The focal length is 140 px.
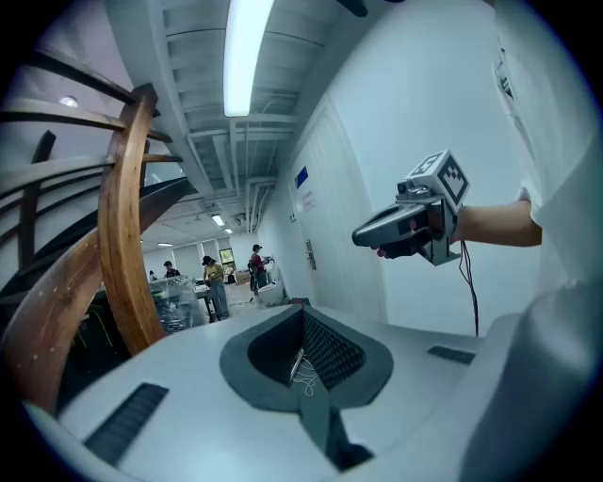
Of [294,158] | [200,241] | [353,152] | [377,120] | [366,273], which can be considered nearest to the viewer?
[377,120]

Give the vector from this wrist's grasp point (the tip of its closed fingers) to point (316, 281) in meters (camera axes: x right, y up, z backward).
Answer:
(0.158, -0.479, -1.568)

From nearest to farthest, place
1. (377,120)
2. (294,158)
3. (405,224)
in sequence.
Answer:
(405,224) < (377,120) < (294,158)

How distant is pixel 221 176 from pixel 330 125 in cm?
224.0

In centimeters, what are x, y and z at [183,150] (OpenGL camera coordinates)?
(-126.7, 94.0, -110.6)

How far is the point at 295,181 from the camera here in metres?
1.61

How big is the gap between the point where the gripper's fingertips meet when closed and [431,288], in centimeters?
73.9

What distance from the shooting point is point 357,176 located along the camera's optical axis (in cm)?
80.1

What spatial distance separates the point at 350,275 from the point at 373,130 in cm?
98.4

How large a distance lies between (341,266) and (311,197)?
0.71m

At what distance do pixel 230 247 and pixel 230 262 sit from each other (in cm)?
55.6

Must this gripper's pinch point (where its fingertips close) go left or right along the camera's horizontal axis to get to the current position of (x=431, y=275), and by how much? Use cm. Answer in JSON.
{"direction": "right", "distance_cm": 58.1}

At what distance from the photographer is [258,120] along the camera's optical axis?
106.3 cm

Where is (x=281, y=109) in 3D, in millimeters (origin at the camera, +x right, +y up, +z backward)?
(-231, 1408, -1235)

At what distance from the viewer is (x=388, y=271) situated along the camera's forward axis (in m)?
0.73

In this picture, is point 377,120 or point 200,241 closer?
point 377,120

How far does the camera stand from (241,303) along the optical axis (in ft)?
11.93

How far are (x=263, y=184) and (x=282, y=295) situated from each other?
110.16 inches

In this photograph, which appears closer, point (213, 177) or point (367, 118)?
point (367, 118)

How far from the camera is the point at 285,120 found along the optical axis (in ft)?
3.81

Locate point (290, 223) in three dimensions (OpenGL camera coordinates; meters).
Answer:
(-0.175, 0.219, -2.107)

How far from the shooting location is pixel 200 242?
475.3 cm

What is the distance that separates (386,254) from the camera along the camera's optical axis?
0.724 feet

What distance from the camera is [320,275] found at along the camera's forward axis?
1.53m

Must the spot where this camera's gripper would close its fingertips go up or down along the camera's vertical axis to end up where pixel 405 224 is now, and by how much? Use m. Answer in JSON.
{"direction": "up", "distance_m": 0.071}

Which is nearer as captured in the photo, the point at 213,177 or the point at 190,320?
the point at 190,320

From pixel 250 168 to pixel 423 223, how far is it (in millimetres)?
2344
